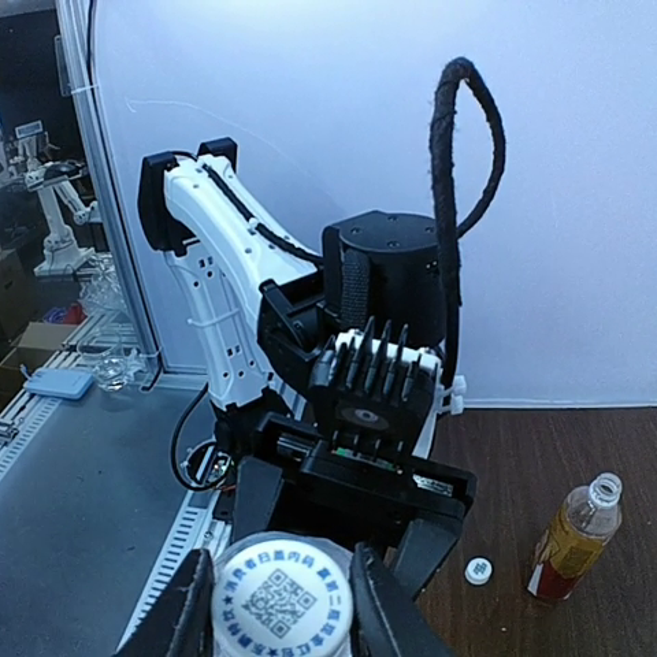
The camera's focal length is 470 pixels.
Q: Would moving the bottle at (574, 541) a bit to the right, as the camera sees it, bring it sideways closer to the white cap at (282, 594)?
1. yes
2. no
A: 2.
Q: Which horizontal direction in the image must a gripper holding the white cap at (282, 594) go to deliver it to the bottle at (574, 541), left or right?
1. right
2. left
A: 1.
Q: If a robot cleared objects in order of distance from the camera, farthest first, would the white cap at (282, 594) be cleared before the bottle at (574, 541)?
1. yes
2. no
A: 2.
